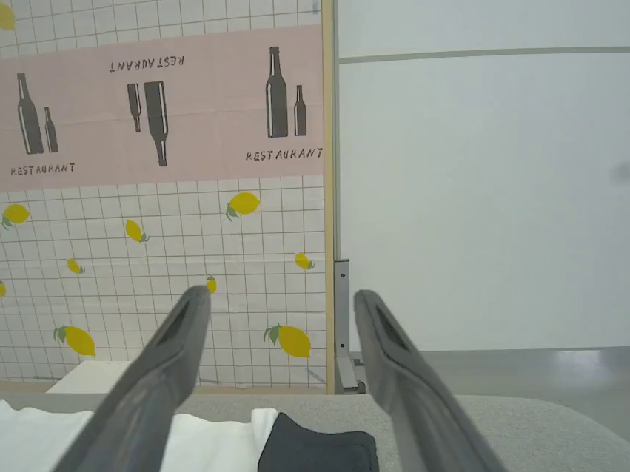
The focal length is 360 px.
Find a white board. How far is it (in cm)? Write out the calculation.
Position in the image: (540, 228)
Edge pixels: (538, 55), (544, 347)
Size in the image = √((544 − 538)² + (347 − 55)²) = 292 px
Real size ≈ 80.6 cm
Depth = focal length × real size / size in the image = 360 × 80.6 / 292 = 99.4 cm
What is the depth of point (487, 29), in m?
0.887
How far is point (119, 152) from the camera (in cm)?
87.6
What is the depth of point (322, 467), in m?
0.314
